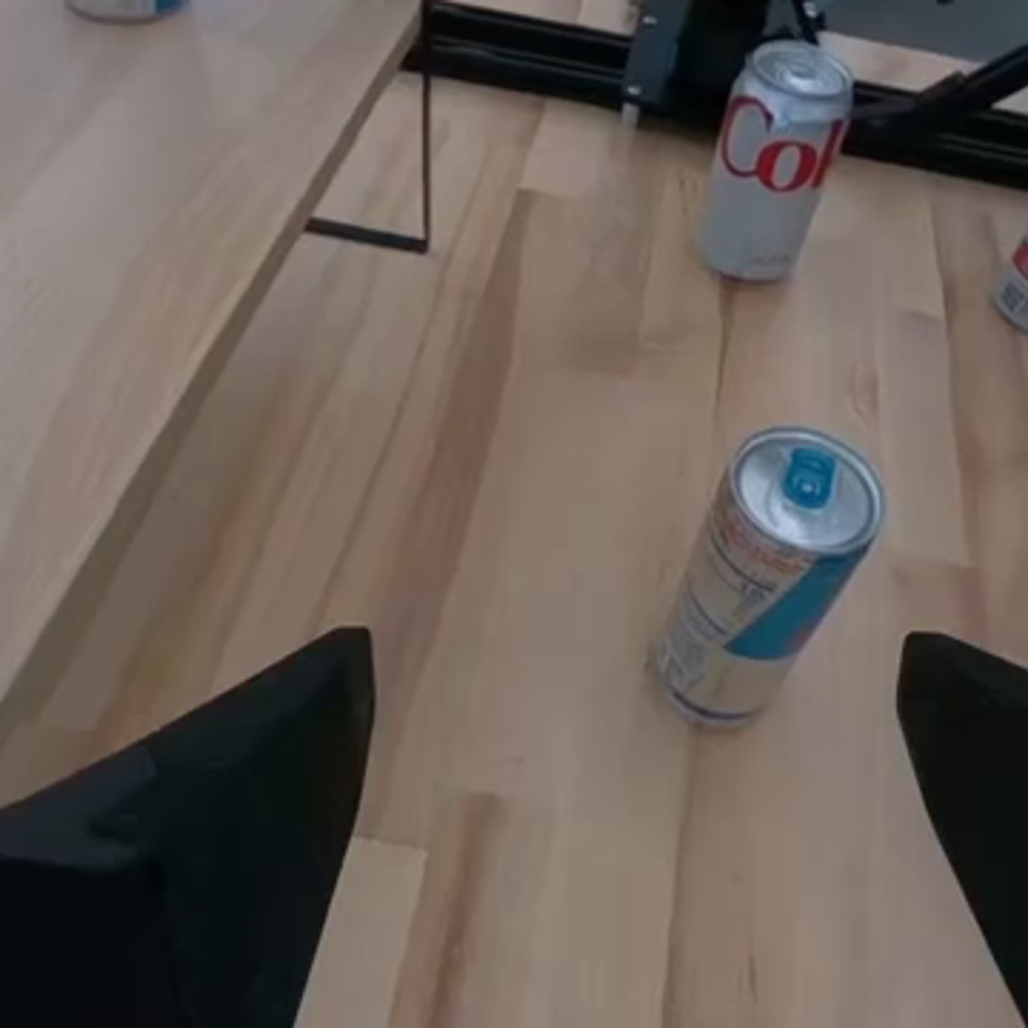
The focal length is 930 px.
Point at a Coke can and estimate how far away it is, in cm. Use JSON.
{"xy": [789, 98], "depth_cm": 47.4}
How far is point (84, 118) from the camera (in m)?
0.347
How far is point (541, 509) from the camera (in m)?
0.448
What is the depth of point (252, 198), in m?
0.331
